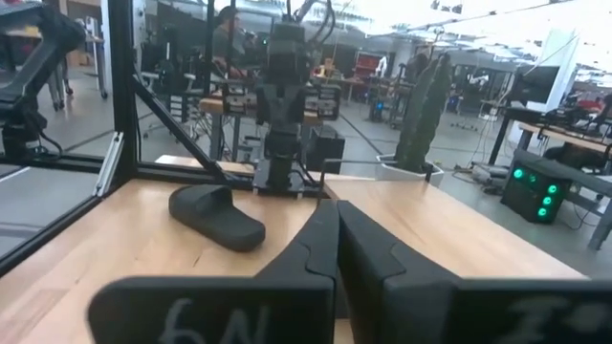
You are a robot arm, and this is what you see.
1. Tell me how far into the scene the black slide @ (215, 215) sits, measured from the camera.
approximately 0.58 metres
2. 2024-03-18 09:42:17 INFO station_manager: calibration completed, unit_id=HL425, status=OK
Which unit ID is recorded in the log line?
HL425
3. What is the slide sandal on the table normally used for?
Being worn on the foot
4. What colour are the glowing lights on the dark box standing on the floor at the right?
Green
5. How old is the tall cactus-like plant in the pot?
The age of the plant cannot be determined from the photo.
